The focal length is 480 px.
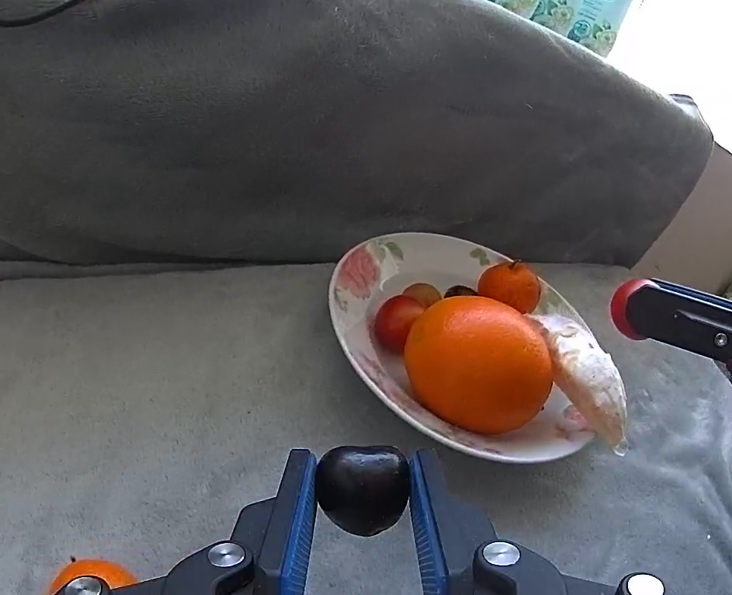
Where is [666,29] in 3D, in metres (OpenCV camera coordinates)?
(0.935, -0.871, 1.110)

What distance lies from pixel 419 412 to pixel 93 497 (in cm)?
15.1

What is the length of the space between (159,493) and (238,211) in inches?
6.46

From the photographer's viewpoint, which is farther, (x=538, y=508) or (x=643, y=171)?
(x=643, y=171)

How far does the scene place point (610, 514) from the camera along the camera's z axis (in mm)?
219

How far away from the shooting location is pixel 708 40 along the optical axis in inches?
45.35

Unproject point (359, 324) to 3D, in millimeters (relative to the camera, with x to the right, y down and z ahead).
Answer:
(-4, 14, 253)

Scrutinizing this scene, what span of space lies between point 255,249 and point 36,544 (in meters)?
0.210

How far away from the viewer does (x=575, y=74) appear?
28.7cm

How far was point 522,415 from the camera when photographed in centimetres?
21.4

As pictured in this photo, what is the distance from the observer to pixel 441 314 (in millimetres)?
223

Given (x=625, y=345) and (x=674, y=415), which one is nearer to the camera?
(x=674, y=415)

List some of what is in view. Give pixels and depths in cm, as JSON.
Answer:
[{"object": "dark plum", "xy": [363, 489], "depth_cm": 10.7}, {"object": "grey blanket", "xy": [24, 384], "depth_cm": 18.5}]

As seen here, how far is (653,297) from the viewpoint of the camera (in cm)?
15.0

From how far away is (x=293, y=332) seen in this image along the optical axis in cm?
26.5

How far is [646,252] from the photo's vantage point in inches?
18.35

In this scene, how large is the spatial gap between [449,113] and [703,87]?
1.704 m
